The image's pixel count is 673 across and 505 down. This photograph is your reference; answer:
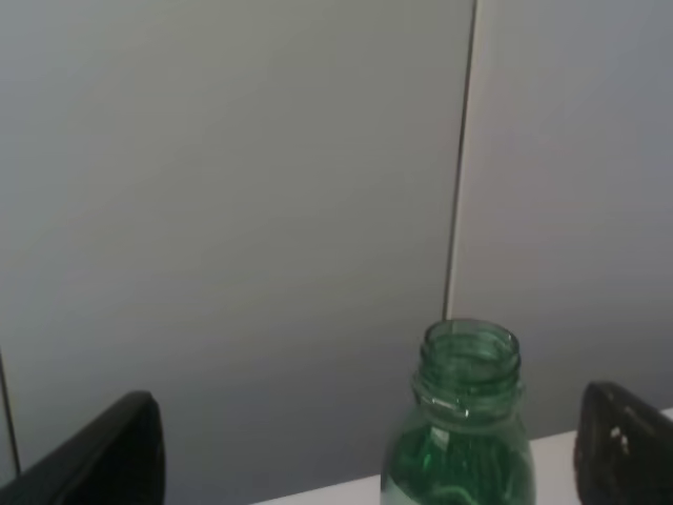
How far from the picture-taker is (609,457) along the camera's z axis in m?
0.096

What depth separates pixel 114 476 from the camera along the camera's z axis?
8.9cm

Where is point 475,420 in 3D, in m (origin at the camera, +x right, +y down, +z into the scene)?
(0.057, 0.070, 0.273)

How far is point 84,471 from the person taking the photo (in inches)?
3.24

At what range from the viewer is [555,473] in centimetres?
46.4

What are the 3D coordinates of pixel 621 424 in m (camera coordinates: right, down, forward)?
(0.040, 0.024, 0.093)

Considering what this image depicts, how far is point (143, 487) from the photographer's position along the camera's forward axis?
0.098 m

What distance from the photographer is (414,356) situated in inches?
22.27

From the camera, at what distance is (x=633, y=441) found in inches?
3.56

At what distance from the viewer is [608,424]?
3.81 inches

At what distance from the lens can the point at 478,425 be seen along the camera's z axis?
273 mm
